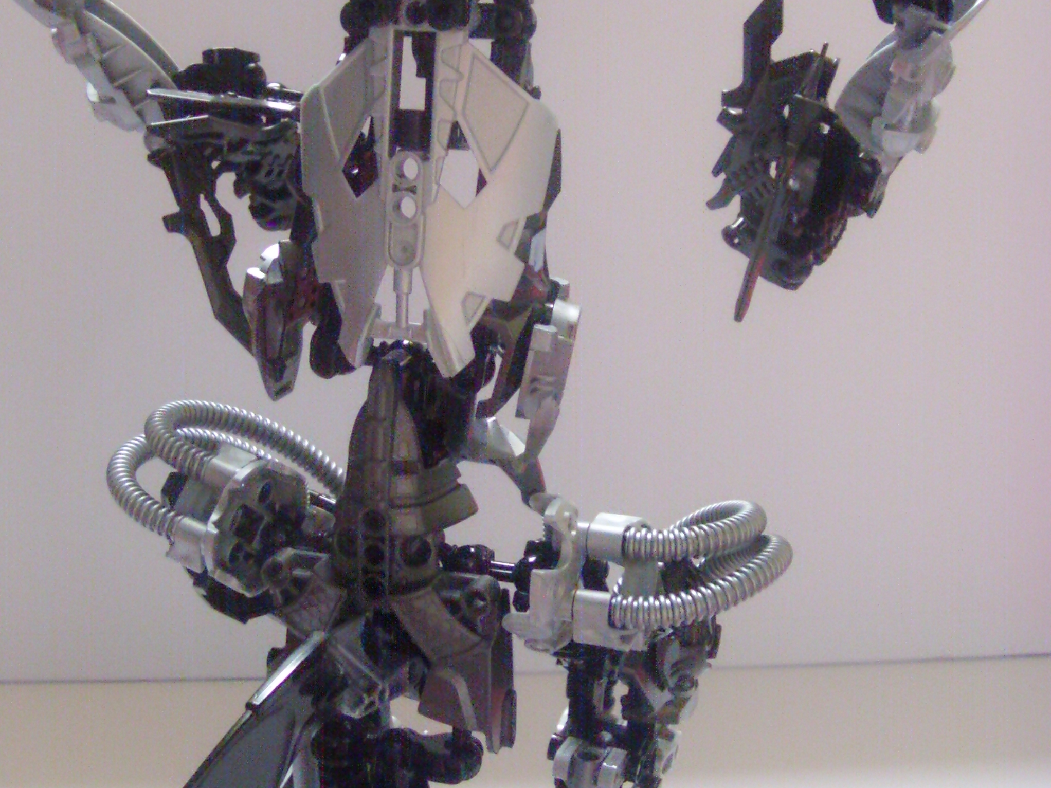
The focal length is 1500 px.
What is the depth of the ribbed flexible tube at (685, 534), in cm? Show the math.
Opposite edges: (622, 553), (766, 517)
Actual size: about 3.6 cm
Size in the image = sqrt((766 - 622)^2 + (553 - 517)^2) = 148 px
Depth = focal length * actual size / size in the image = 1500 * 3.6 / 148 = 36.5 cm
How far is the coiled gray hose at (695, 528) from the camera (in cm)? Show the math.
Opposite edges: (623, 554), (766, 517)
Actual size: about 3.6 cm
Size in the image = sqrt((766 - 623)^2 + (554 - 517)^2) = 148 px
Depth = focal length * actual size / size in the image = 1500 * 3.6 / 148 = 36.5 cm
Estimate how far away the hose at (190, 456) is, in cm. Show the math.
Opposite edges: (112, 494), (311, 443)
Actual size: about 5.1 cm
Size in the image = sqrt((311 - 112)^2 + (494 - 443)^2) = 205 px
Depth = focal length * actual size / size in the image = 1500 * 5.1 / 205 = 37.3 cm
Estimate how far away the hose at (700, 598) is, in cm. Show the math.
Opposite edges: (610, 626), (792, 551)
Actual size: about 4.8 cm
Size in the image = sqrt((792 - 610)^2 + (626 - 551)^2) = 197 px
Depth = focal length * actual size / size in the image = 1500 * 4.8 / 197 = 36.5 cm
